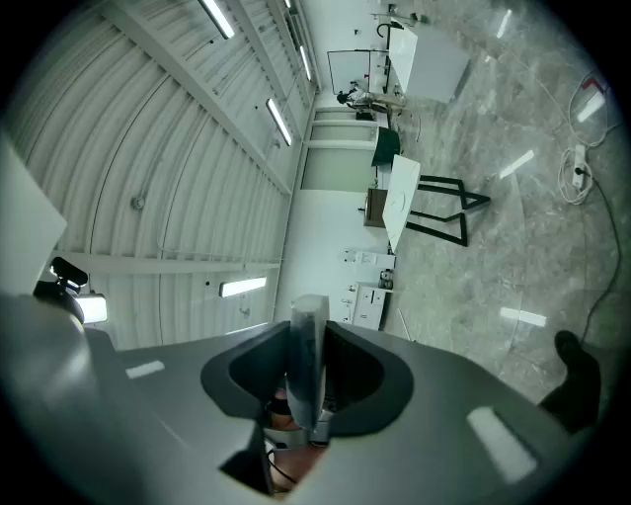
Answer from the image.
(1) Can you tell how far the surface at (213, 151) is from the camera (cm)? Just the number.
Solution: 159
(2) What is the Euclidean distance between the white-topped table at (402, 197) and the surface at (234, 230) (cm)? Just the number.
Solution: 249
